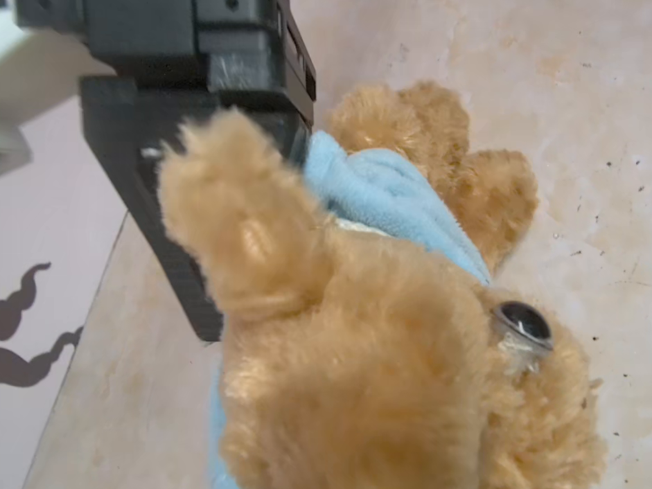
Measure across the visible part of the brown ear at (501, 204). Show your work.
True size ≈ 5.7 cm
Edge pixels: (469, 155), (522, 236)
Apparent size = √((522 − 469)² + (236 − 155)²) = 97 px
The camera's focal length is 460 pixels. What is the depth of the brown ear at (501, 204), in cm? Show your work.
Distance from the camera = focal length × true size ÷ apparent size = 460 × 5.7 ÷ 97 = 27.0 cm
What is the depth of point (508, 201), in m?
0.27
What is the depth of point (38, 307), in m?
0.56
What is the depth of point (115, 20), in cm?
11.6
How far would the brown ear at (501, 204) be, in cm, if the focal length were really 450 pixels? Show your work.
Distance from the camera = focal length × true size ÷ apparent size = 450 × 5.7 ÷ 97 = 26.4 cm
